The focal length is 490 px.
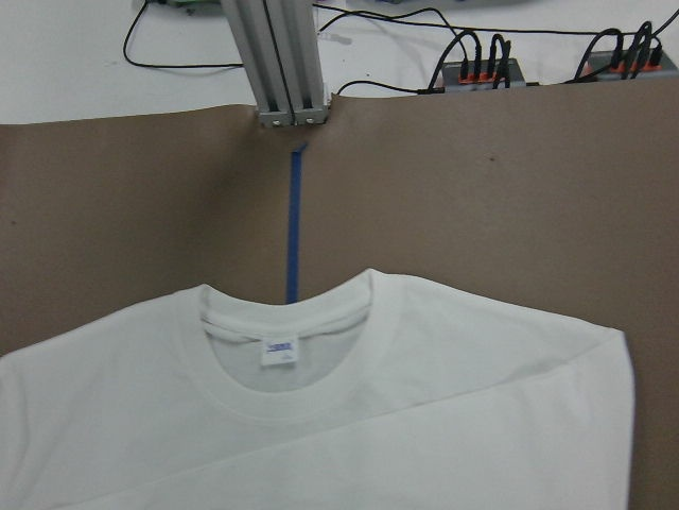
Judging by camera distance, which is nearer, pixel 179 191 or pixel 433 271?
pixel 433 271

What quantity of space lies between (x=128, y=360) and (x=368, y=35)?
501 millimetres

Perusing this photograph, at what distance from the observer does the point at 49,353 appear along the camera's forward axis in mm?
427

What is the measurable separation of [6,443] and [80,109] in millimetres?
435

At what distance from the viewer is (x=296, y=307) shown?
424mm

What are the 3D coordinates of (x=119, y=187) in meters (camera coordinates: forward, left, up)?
(0.483, 0.218, 0.065)

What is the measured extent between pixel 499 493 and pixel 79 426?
33.6 centimetres

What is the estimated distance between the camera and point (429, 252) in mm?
433

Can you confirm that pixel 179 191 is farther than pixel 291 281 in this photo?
Yes

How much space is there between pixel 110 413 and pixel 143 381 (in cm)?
3.5

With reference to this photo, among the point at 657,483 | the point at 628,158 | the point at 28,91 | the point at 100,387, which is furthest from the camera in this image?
the point at 28,91

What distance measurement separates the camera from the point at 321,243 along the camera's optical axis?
0.445m

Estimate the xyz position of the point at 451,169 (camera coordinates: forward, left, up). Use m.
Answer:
(0.460, -0.104, 0.079)

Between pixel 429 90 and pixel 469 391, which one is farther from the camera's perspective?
pixel 429 90

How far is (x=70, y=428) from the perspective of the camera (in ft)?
1.321

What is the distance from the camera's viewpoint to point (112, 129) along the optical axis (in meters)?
0.508

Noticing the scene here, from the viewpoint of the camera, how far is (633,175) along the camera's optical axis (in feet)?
1.453

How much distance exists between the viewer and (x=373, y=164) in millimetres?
469

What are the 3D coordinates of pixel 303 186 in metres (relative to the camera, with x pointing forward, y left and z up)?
(0.467, 0.035, 0.064)

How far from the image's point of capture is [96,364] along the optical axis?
0.420 m

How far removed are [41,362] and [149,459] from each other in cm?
13.2

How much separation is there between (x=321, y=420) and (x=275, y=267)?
0.137 metres

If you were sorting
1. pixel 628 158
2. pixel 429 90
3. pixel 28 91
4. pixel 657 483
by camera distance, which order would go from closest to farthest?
pixel 657 483
pixel 628 158
pixel 429 90
pixel 28 91
